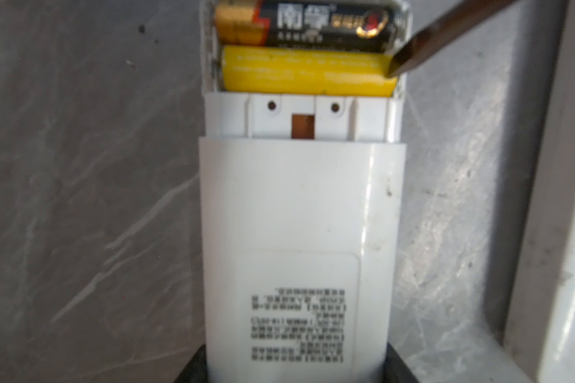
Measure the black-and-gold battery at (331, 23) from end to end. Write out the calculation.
Physical size ≈ 4.4 cm
Opposite edges: (213, 17), (396, 27)
Apparent size = √((396 - 213)² + (27 - 17)²) = 183 px
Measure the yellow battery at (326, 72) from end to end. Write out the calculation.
Physical size ≈ 4.0 cm
Opposite edges: (221, 67), (385, 76)
Apparent size = √((385 - 221)² + (76 - 67)²) = 164 px
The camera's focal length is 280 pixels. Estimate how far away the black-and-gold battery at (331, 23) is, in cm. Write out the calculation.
Depth = focal length × physical size / apparent size = 280 × 4.4 / 183 = 6.7 cm
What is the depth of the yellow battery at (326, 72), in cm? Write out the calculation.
Depth = focal length × physical size / apparent size = 280 × 4.0 / 164 = 6.8 cm
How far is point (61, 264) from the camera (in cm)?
10.3
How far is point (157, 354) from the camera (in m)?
0.106
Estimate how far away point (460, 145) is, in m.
0.079
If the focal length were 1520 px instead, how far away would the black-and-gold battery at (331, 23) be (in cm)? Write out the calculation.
Depth = focal length × physical size / apparent size = 1520 × 4.4 / 183 = 36.5 cm
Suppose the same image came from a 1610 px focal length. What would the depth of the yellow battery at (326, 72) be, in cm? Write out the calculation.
Depth = focal length × physical size / apparent size = 1610 × 4.0 / 164 = 39.3 cm
